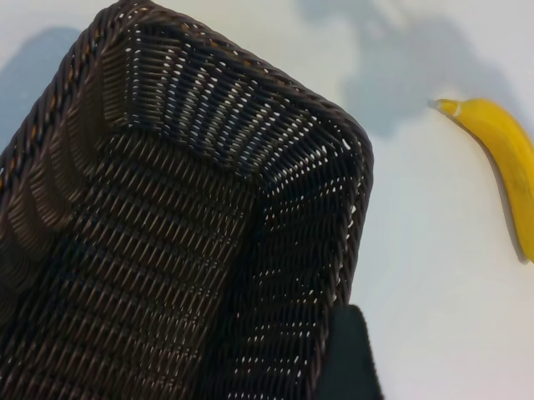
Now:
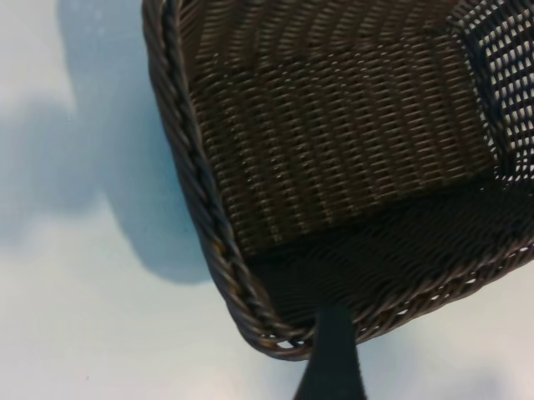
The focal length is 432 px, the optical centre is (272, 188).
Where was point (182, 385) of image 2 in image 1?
out of view
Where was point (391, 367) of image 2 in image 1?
out of view
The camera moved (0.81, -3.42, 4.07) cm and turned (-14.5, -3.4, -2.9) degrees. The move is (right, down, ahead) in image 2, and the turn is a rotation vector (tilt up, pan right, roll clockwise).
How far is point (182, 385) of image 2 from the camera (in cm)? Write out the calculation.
Same point in image 1: out of view, so can't triangulate
Depth by eye ~ 27.6 cm
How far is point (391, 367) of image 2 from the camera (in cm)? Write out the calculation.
Same point in image 1: out of view, so can't triangulate
Depth by eye ~ 33.6 cm
